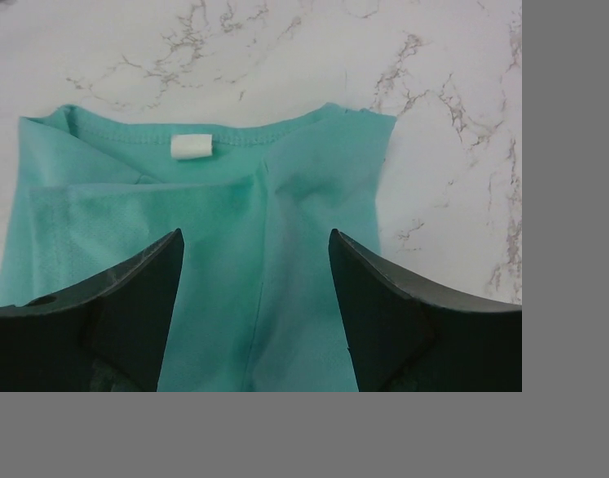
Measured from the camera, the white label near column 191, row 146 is 19 centimetres away.
